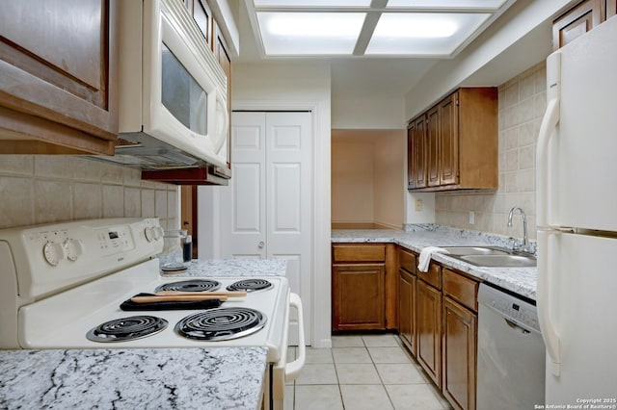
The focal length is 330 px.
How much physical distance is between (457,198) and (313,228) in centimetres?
140

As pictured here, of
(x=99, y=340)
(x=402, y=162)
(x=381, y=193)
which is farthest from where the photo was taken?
(x=381, y=193)

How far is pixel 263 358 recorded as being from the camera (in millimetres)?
711

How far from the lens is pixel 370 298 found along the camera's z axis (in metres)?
3.03

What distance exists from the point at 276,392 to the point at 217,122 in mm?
931

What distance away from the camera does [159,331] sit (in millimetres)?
836

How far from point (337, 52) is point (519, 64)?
115cm

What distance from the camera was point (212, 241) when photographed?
277 cm

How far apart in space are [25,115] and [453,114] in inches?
107

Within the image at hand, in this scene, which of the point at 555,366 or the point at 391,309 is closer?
the point at 555,366

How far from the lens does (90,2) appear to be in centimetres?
61

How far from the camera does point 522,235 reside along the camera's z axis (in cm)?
226

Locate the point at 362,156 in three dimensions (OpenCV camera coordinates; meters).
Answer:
(0.94, -0.85, 5.87)

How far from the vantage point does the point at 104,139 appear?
69 cm

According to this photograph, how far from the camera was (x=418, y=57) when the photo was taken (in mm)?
2264

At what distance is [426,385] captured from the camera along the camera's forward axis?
2229 millimetres

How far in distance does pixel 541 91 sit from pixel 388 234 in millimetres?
1715

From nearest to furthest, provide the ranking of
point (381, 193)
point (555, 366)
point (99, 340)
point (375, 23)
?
point (99, 340) < point (555, 366) < point (375, 23) < point (381, 193)

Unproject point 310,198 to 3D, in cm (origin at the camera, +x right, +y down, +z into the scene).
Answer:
(2, -5, 288)

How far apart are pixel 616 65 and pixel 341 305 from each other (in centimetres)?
257

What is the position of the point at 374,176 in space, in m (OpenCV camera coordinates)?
(1.15, -0.50, 5.83)

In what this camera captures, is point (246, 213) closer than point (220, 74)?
No
